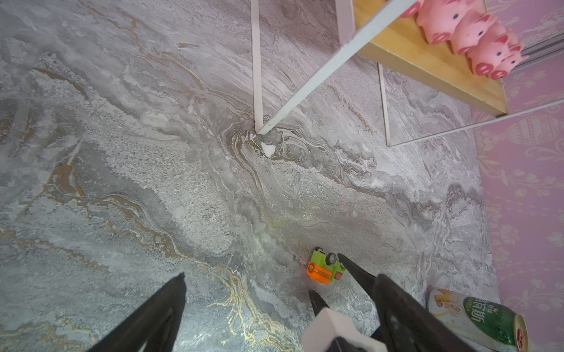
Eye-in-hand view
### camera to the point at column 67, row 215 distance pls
Around 16.3 cm.

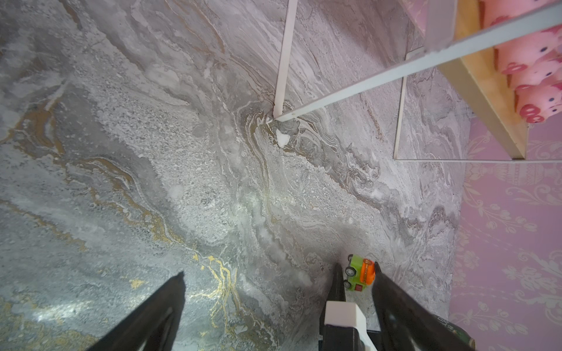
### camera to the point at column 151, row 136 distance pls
Around 16.4 cm.

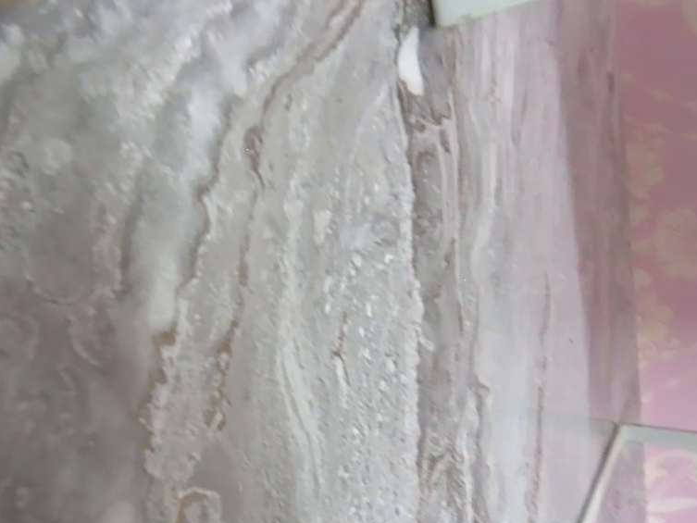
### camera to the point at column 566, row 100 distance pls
Around 38.6 cm.

